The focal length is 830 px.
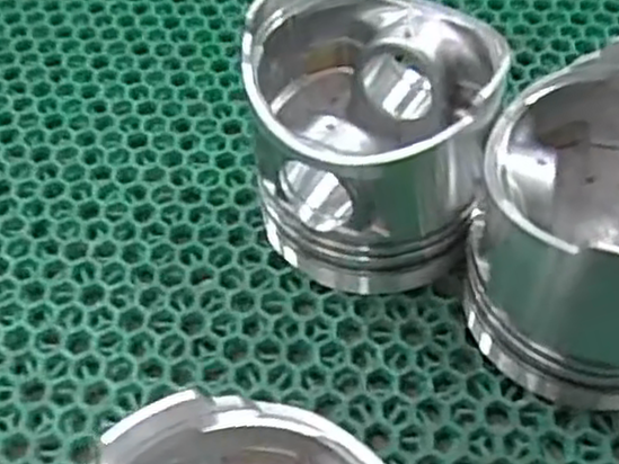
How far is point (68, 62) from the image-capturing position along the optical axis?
1.346ft

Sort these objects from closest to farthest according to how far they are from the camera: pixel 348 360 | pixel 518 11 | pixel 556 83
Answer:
pixel 556 83 → pixel 348 360 → pixel 518 11

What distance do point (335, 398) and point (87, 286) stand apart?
0.109 metres

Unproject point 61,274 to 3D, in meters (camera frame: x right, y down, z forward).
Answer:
(-0.099, 0.017, 0.333)

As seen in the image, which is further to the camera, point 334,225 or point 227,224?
point 227,224

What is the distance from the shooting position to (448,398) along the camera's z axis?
0.959 feet

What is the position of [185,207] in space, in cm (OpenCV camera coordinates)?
(-5.2, -1.0, 35.1)

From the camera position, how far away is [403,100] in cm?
32.4

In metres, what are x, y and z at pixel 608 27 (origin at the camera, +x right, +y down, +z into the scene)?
(0.149, -0.102, 0.409)

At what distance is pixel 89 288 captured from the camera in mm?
327

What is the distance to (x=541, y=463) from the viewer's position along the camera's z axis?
10.89 inches

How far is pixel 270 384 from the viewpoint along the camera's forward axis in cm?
29.8

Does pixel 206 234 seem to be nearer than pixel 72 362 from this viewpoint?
No

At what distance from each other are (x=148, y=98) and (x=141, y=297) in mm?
113

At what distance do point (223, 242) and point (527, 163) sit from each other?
13.1cm

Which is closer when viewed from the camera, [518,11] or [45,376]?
[45,376]

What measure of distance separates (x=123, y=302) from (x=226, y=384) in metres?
0.056

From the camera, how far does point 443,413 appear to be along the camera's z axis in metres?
0.290

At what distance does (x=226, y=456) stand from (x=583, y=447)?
0.127 meters

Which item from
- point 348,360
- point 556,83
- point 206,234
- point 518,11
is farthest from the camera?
point 518,11

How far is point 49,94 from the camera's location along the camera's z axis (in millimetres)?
398

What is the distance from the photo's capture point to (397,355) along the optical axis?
0.997ft

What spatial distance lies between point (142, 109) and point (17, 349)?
13.0cm
